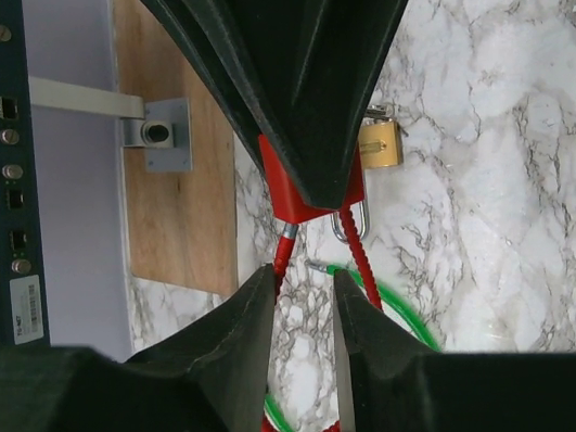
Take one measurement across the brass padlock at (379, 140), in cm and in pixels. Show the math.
Physical size ≈ 4.6 cm
Edge pixels: (376, 123), (384, 166)
Size in pixels = √((384 − 376)² + (166 − 123)²) = 44 px
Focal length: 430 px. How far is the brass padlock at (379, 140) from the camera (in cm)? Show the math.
Depth = focal length × physical size / size in pixels = 430 × 4.6 / 44 = 45.0 cm
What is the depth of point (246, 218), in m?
0.57
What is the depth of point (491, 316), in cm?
41.9
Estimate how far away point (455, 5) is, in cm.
40.0
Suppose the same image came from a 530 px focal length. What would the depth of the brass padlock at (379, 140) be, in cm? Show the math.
Depth = focal length × physical size / size in pixels = 530 × 4.6 / 44 = 55.4 cm
